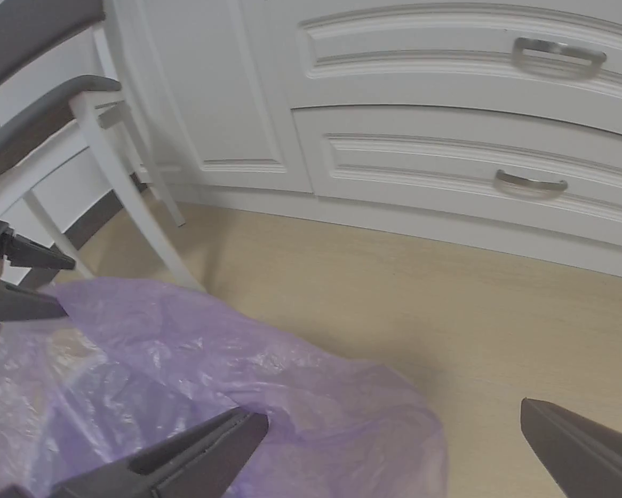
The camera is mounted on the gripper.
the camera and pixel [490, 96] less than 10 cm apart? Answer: no
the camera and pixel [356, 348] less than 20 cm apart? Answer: no
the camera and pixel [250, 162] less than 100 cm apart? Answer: yes
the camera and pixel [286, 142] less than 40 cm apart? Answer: no
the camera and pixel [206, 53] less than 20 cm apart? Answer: no
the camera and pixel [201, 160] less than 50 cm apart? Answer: no
